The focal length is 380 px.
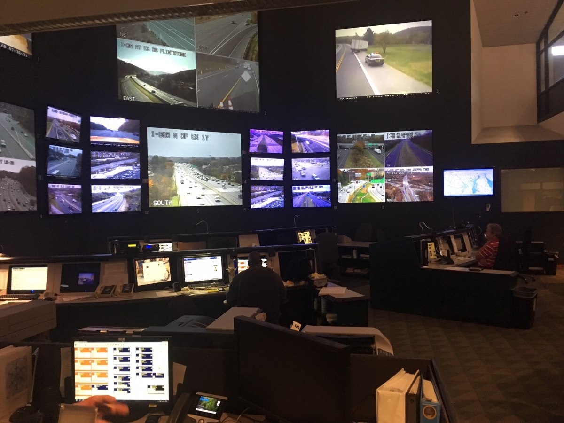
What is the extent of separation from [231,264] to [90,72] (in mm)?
4357

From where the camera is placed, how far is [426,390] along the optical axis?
151cm

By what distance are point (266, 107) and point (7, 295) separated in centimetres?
634

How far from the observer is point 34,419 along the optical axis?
5.79 ft

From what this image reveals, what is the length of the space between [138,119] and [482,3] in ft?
26.0

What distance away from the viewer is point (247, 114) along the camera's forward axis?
856 centimetres

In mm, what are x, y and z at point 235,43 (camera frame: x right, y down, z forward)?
(-1016, -3677, 8359)

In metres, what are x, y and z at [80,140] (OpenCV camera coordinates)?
(-3.36, -1.18, 6.34)

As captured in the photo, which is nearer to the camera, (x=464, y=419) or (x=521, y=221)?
(x=464, y=419)

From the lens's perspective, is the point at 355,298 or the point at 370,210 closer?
the point at 355,298

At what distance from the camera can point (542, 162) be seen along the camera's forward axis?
896 centimetres

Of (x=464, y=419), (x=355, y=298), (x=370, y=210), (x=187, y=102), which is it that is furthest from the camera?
(x=370, y=210)

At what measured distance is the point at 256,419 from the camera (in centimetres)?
174

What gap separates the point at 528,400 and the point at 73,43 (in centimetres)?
754

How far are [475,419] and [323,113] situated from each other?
7489 mm

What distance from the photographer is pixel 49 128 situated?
559cm

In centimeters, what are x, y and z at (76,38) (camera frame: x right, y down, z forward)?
(-335, -283, 621)

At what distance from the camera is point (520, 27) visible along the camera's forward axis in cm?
946

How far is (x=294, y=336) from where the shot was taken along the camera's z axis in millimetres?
1428

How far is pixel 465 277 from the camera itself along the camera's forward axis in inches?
210

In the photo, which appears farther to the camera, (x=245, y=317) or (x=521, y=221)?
(x=521, y=221)

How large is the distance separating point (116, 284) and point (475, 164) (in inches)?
322

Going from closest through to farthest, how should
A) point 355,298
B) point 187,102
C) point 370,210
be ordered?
point 355,298, point 187,102, point 370,210
